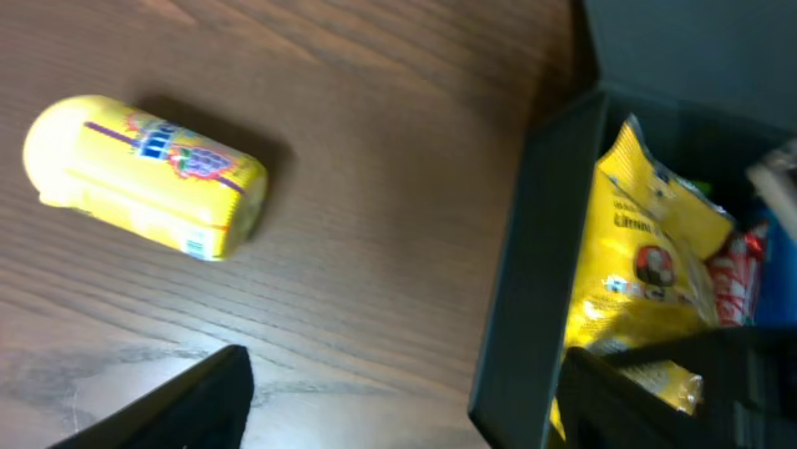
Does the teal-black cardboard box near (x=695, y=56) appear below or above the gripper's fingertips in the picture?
Above

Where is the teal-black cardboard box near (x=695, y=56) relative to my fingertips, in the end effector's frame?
Right: 153 millimeters, up: 59 millimeters and forward: 155 millimeters

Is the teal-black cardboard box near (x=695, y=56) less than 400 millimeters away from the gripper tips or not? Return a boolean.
True

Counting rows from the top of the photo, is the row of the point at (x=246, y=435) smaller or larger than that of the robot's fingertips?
Larger

